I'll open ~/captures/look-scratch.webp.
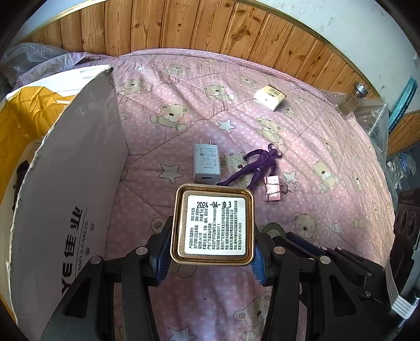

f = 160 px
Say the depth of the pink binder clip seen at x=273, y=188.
198 millimetres
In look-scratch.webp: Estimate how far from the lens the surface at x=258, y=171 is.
206 millimetres
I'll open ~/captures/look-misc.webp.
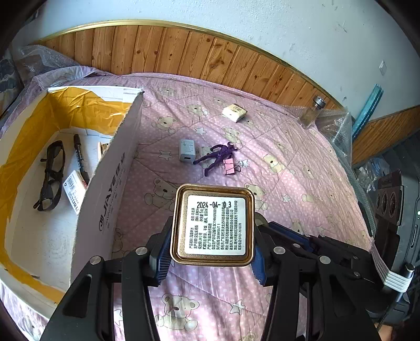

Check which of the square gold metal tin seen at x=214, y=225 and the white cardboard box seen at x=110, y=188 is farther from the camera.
the white cardboard box
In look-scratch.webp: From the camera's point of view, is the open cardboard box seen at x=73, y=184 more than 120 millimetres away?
no
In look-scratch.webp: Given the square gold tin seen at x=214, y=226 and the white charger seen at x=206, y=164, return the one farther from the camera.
the white charger
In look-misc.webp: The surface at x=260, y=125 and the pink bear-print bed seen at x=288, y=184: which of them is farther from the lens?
the surface at x=260, y=125
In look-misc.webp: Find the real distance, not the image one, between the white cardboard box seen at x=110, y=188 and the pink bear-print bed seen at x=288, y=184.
379 millimetres
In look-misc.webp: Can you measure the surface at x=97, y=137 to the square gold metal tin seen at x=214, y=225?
325 millimetres
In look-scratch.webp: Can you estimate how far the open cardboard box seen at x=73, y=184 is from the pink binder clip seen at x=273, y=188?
209 millimetres
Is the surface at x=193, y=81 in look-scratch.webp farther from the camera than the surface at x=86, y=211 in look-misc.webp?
yes
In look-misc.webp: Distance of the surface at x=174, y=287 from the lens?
180 millimetres
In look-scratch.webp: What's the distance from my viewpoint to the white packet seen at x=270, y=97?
292 millimetres
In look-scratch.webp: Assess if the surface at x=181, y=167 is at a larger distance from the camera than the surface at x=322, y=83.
no
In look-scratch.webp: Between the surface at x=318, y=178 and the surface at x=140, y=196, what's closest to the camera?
the surface at x=140, y=196
